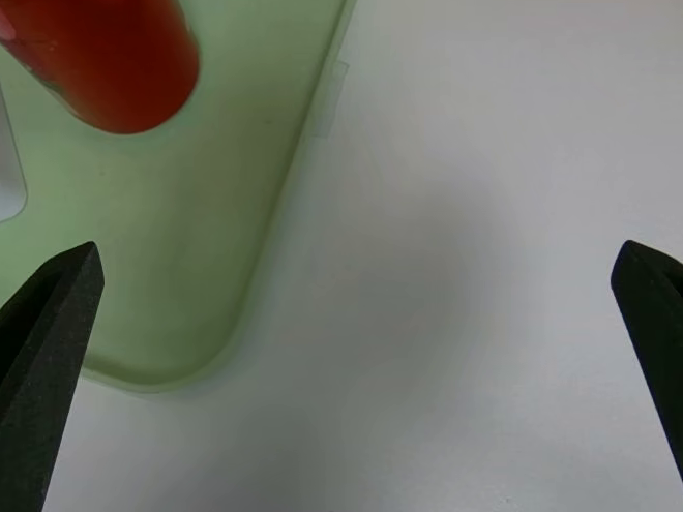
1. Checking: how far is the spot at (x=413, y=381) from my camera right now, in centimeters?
23.3 centimeters
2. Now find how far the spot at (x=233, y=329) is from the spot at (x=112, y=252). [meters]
0.055 meters
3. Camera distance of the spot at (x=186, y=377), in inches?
9.2 inches
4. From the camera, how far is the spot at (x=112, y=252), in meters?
0.245 meters
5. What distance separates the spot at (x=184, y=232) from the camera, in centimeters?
24.5 centimeters
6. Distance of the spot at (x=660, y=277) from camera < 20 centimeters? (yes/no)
yes
